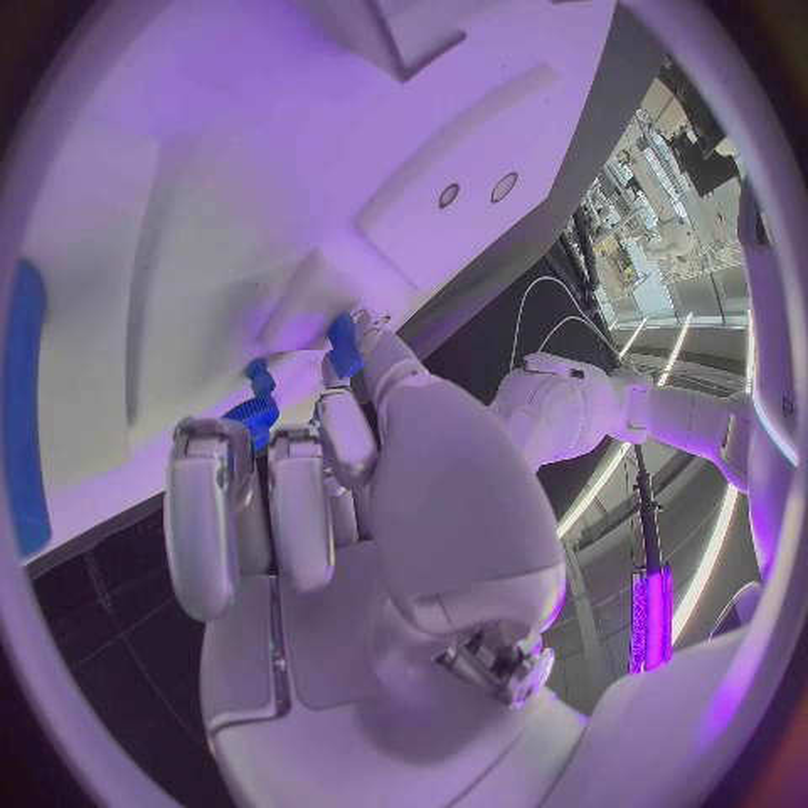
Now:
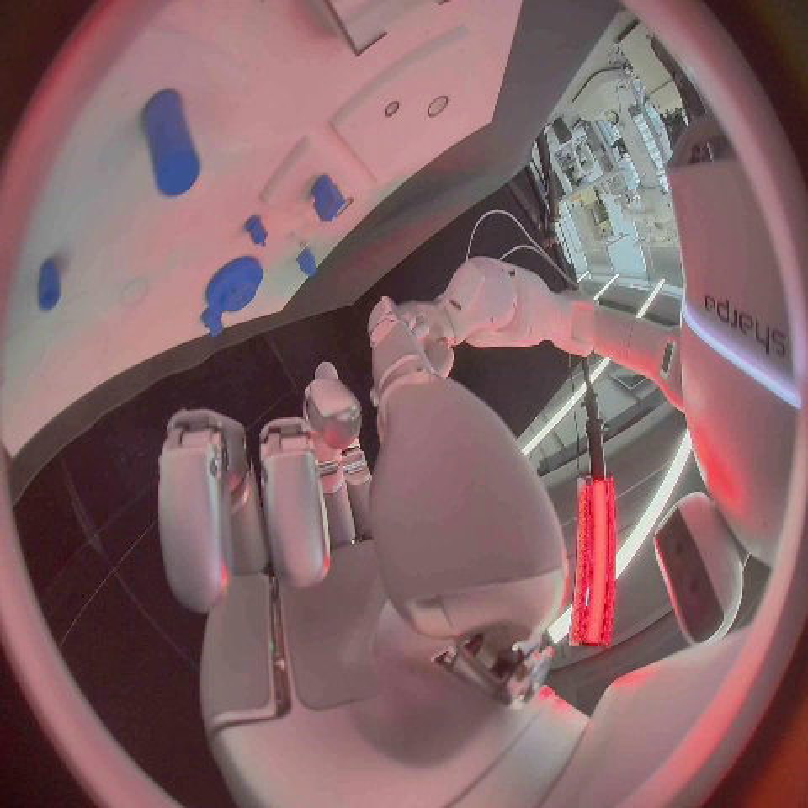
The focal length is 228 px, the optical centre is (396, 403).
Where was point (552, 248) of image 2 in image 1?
[594, 316]
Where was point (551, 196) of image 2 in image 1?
[588, 262]
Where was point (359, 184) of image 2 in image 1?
[394, 296]
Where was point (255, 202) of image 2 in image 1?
[248, 346]
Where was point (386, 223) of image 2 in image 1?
[425, 323]
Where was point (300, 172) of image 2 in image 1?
[309, 301]
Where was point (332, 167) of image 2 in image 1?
[358, 285]
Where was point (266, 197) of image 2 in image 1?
[263, 341]
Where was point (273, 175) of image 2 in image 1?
[268, 310]
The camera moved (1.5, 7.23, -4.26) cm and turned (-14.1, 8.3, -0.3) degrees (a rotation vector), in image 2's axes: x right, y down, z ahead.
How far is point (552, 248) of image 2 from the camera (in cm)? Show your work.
Same point in image 1: (594, 316)
Lens distortion: too large to triangulate
Depth by eye ≈ 56.6 cm
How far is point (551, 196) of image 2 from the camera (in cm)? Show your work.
Same point in image 1: (588, 262)
Lens distortion: too large to triangulate
Depth by eye ≈ 48.1 cm
